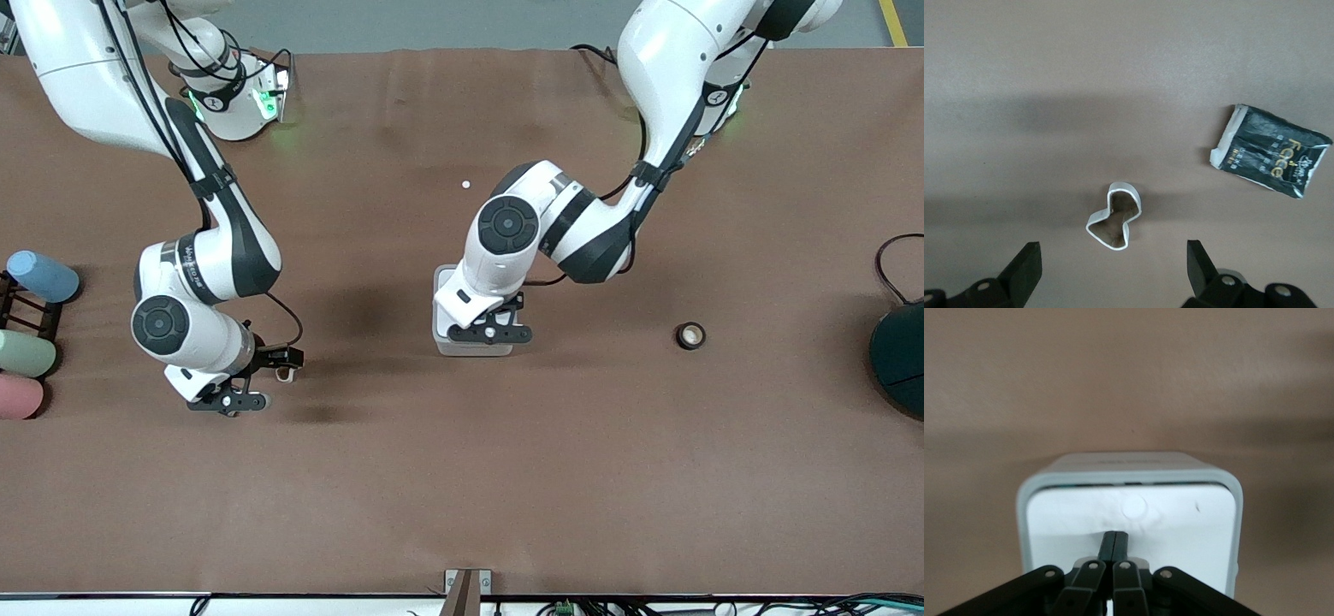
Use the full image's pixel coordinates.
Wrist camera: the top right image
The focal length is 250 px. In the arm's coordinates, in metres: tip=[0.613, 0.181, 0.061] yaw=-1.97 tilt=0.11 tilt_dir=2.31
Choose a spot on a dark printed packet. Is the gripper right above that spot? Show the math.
Dark printed packet: pixel (1272, 159)
Going straight down, the gripper lands at: (1121, 206)
Gap right in the picture ≈ 0.115 m
Gap up in the picture ≈ 0.050 m
Picture right, in the arm's axes = (cos(yaw), sin(yaw)) = (cos(-1.97), sin(-1.97)) = (-0.389, -0.921)
Picture up, in the arm's axes = (-sin(yaw), cos(yaw)) = (0.921, -0.389)
Move = gap right * picture right + gap up * picture up = 0.115 * (-0.389, -0.921) + 0.050 * (0.921, -0.389) = (0.001, -0.125) m
Goal = tip + move = (0.613, 0.181) + (0.001, -0.125) = (0.614, 0.056) m
Length of the move = sqrt(0.001^2 + (-0.125)^2) = 0.125 m
Lined up (within 0.02 m)? 0.125 >= 0.02, so no
